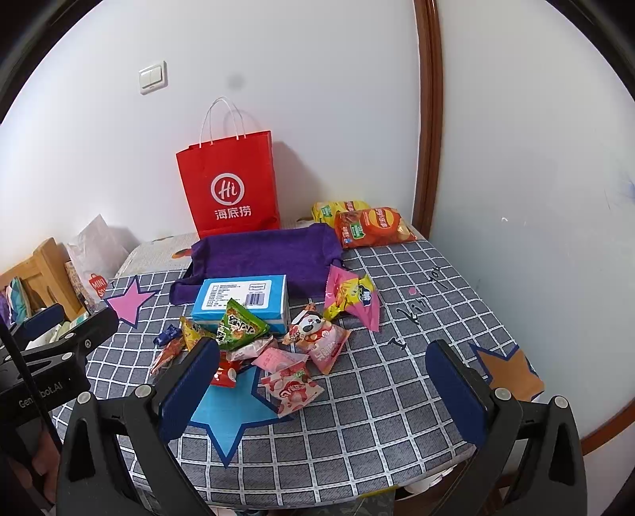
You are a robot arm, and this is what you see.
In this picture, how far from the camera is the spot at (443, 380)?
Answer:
Close to 0.089 meters.
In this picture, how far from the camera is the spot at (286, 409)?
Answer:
Close to 0.264 meters.
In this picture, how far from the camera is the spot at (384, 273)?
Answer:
Close to 0.498 meters.
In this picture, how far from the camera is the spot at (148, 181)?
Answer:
Close to 0.566 meters.
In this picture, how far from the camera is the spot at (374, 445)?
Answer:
Close to 0.237 meters.
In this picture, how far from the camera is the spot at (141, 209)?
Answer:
Close to 0.607 meters.
